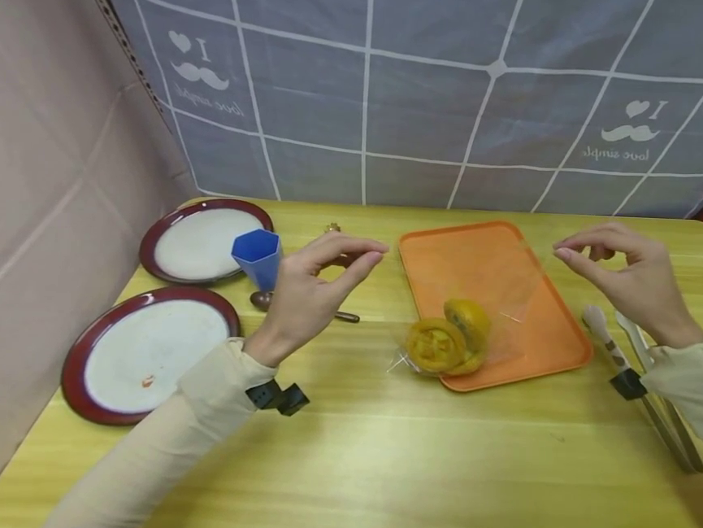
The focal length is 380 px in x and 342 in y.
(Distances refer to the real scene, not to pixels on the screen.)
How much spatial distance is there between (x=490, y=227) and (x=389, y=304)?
0.246 metres

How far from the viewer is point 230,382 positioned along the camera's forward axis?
325mm

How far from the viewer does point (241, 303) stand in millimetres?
560

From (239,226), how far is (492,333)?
1.464 ft

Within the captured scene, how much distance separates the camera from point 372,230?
2.181 ft

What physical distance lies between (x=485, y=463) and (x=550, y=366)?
6.30 inches

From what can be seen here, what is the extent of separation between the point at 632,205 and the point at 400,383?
549 millimetres

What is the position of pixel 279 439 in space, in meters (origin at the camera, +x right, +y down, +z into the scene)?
(-0.080, 0.222, 0.457)

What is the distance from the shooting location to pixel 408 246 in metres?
0.628

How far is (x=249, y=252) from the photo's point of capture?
0.534 meters

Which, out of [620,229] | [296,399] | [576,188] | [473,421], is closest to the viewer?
[620,229]

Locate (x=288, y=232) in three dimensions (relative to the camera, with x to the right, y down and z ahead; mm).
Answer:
(-105, -61, 674)

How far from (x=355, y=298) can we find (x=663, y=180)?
56.3cm

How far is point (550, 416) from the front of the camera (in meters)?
0.434

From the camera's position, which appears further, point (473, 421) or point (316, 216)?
point (316, 216)

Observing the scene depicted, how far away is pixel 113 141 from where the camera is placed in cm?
65.1

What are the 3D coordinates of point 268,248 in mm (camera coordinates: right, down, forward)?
(-110, -24, 536)

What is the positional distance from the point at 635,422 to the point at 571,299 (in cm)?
18.7

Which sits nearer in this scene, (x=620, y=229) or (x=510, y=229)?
(x=620, y=229)

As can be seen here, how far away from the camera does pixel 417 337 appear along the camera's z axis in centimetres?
45.6

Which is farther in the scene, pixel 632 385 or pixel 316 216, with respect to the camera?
pixel 316 216

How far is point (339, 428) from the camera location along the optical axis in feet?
1.493

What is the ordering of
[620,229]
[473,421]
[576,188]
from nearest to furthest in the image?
[620,229]
[473,421]
[576,188]
